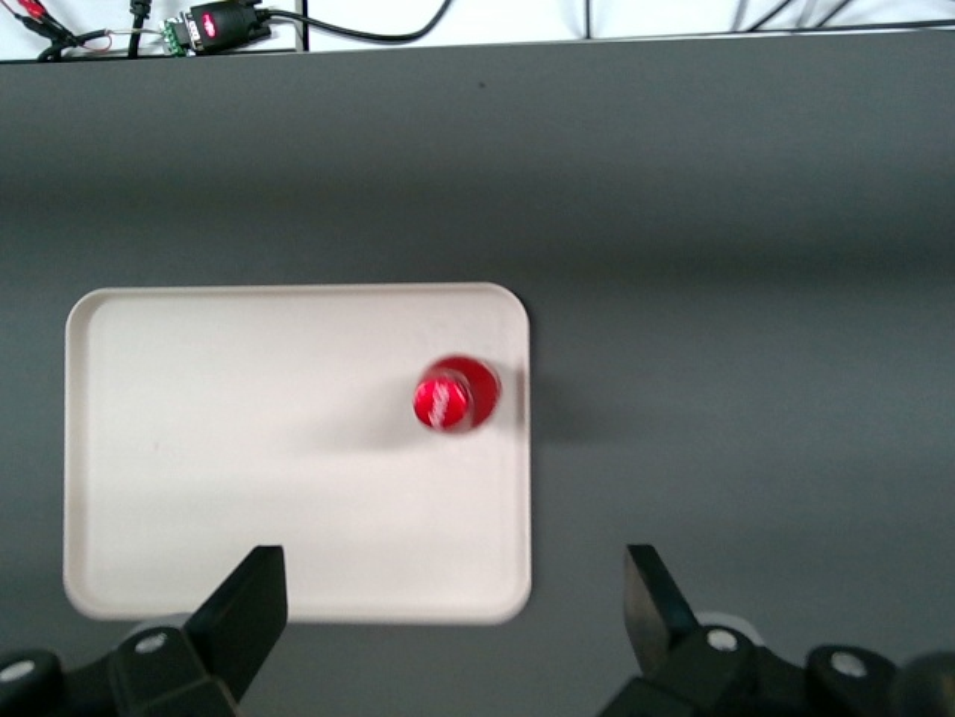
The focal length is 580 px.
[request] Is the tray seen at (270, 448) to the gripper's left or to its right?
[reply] left
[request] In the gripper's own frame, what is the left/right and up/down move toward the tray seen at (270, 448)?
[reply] left 0.165 metres; down 0.059 metres
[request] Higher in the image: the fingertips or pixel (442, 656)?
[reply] the fingertips
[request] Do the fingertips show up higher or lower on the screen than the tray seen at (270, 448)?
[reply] lower
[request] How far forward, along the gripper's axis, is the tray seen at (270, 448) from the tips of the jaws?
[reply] 0.304 metres
